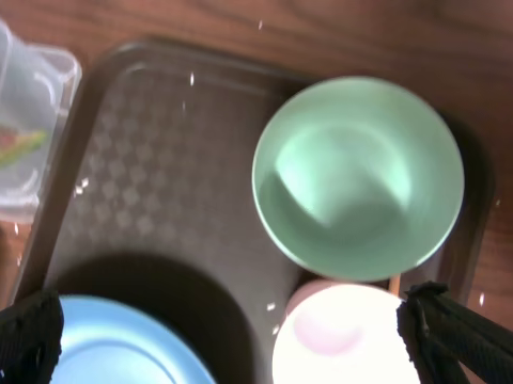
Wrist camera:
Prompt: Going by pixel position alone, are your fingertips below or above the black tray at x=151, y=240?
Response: below

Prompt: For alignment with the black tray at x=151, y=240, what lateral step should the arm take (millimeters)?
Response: 58 left

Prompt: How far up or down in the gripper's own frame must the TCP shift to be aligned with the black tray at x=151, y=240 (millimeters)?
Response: 73 down

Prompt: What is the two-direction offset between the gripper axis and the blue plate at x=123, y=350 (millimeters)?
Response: 77 left, 144 down

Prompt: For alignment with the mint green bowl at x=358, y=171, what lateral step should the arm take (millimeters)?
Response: 95 right

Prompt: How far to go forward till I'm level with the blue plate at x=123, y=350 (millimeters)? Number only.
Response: 112

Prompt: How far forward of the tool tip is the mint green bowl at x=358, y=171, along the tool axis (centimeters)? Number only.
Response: 16.1

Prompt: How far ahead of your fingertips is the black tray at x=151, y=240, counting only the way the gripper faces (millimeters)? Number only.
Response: 152

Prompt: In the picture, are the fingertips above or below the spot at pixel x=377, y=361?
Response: above

